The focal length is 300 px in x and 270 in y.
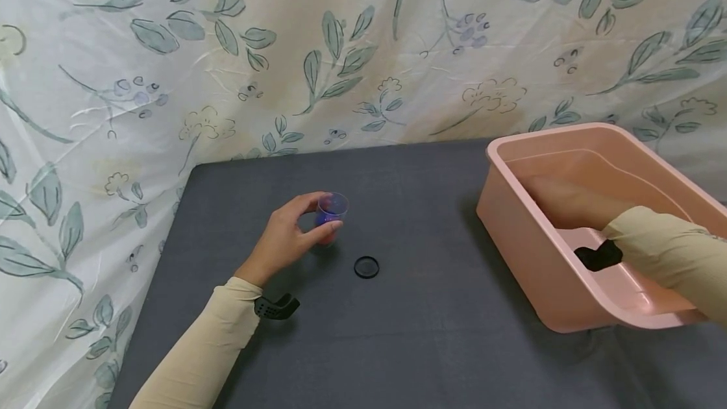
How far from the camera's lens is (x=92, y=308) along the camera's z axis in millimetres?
407

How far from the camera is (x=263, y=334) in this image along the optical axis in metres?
0.480

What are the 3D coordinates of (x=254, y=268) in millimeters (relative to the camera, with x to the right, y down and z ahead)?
(-147, 96, 404)

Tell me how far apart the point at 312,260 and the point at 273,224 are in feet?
0.520

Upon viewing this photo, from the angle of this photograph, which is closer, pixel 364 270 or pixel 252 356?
pixel 252 356

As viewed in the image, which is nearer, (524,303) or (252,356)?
(252,356)

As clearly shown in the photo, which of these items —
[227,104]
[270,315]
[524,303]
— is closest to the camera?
[270,315]

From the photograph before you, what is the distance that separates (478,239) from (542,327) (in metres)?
0.178

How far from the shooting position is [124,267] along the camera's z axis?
0.479 meters

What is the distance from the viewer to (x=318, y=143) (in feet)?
2.357

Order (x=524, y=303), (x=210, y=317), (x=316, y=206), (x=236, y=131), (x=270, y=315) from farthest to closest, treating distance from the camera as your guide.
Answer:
(x=236, y=131) → (x=524, y=303) → (x=316, y=206) → (x=270, y=315) → (x=210, y=317)

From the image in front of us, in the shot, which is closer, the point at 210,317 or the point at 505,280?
the point at 210,317

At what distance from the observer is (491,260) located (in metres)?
0.559

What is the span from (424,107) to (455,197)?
0.224 m

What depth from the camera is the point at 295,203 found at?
441 millimetres

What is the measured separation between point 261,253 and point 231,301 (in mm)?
76

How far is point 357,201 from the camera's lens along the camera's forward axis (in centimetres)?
64.2

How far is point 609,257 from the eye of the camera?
39.1 centimetres

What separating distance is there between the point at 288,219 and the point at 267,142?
0.352 m

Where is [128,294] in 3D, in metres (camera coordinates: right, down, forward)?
(-0.393, 0.168, 0.486)

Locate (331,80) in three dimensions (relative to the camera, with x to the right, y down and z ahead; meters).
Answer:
(-0.060, -0.255, 0.556)

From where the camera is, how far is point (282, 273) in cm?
53.7

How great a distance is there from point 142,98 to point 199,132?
0.584 feet
